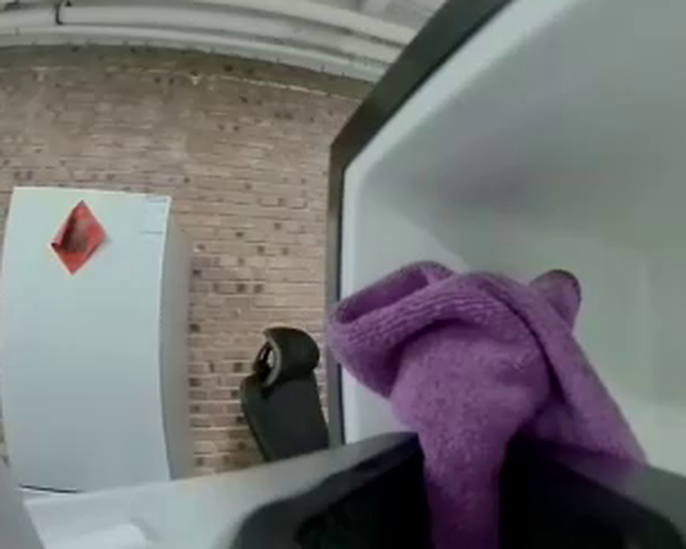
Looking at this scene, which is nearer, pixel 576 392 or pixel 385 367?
pixel 576 392

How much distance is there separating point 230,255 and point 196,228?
0.618 feet

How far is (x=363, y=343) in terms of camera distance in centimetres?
9.6

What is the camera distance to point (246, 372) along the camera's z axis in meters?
1.492

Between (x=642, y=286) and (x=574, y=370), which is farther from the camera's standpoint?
(x=642, y=286)

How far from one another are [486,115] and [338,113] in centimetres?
182.2

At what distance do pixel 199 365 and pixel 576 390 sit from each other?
158.4 cm

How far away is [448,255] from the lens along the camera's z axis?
126 mm

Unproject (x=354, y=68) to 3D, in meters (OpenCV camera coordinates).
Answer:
(0.004, -1.060, 1.643)

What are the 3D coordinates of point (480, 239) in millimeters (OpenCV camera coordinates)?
(54, -14, 129)

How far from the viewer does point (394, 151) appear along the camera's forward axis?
89 millimetres

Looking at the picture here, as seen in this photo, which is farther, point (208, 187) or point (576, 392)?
point (208, 187)

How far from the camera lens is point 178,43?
1.512m

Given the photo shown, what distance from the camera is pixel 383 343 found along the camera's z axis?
94 millimetres

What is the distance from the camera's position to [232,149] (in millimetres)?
1588

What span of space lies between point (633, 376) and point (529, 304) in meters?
0.164

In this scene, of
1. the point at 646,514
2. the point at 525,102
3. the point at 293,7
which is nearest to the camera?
the point at 646,514

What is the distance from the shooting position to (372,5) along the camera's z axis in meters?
1.390

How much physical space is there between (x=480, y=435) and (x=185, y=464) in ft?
4.621

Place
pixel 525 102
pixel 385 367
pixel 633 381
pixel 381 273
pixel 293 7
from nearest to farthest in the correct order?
pixel 525 102
pixel 385 367
pixel 381 273
pixel 633 381
pixel 293 7

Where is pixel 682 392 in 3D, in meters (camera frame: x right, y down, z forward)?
(0.199, 0.077, 0.131)

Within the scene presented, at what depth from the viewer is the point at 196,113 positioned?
1569mm

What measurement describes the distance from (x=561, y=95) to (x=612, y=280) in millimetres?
158
